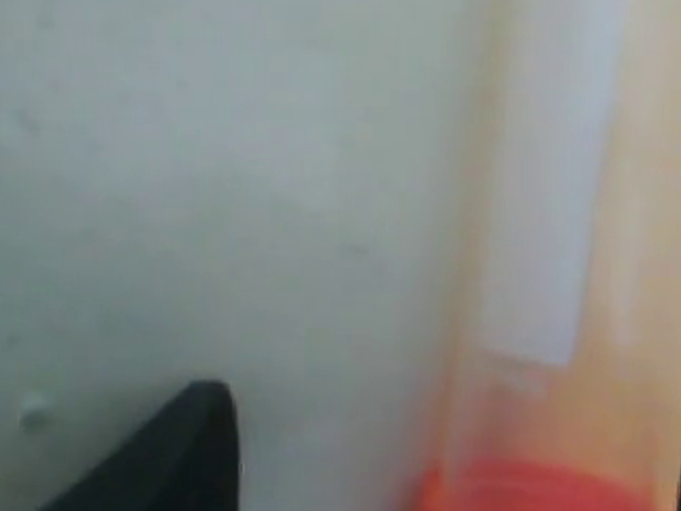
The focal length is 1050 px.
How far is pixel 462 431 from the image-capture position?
129 millimetres

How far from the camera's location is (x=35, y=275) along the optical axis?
0.110 metres

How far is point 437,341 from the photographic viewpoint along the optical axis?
0.128 metres

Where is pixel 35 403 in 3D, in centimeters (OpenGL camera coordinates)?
(-3.0, -1.5, -11.2)

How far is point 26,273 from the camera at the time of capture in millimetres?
109

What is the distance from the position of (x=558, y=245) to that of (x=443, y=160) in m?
0.018

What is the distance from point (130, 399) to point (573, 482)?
0.173 feet

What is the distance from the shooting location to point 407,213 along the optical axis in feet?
0.401

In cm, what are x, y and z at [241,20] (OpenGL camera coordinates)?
(-1.0, 2.5, -11.2)

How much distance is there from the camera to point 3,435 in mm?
112

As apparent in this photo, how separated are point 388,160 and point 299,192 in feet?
0.037

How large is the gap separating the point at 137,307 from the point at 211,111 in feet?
0.072

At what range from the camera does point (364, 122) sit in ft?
0.390

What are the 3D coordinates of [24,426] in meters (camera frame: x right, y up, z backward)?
(-0.031, -0.017, -0.112)

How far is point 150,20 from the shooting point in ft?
0.358

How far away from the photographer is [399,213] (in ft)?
0.399

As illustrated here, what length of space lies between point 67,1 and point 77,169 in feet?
0.054

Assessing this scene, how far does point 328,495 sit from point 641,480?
4.0 centimetres
